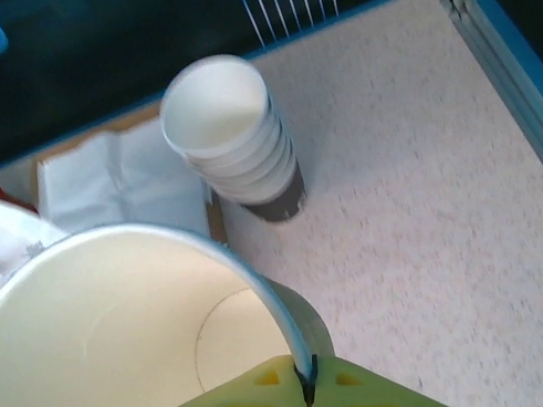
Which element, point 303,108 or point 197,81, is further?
point 303,108

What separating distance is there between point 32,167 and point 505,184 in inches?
24.23

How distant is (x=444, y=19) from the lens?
0.536 metres

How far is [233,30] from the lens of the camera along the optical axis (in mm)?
585

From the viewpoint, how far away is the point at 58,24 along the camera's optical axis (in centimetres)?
52.0

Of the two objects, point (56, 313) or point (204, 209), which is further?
point (204, 209)

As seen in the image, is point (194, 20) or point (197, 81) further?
point (194, 20)

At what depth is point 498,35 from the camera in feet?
1.694

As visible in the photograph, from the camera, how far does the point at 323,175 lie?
1.646 feet

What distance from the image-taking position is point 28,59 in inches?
21.60

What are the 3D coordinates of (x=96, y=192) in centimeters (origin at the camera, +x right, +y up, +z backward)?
(-20.6, 1.2, -52.9)

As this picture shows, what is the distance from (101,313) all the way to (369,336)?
0.338 metres

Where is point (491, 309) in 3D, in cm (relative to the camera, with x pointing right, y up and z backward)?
(21.0, -10.1, -39.3)

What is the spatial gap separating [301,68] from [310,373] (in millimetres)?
535

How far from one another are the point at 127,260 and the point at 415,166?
41.0 centimetres

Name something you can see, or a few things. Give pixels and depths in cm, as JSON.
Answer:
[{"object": "cup", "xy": [94, 336], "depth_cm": 13.1}]

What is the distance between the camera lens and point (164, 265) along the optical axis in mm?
129

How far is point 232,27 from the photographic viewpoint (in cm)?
58.0
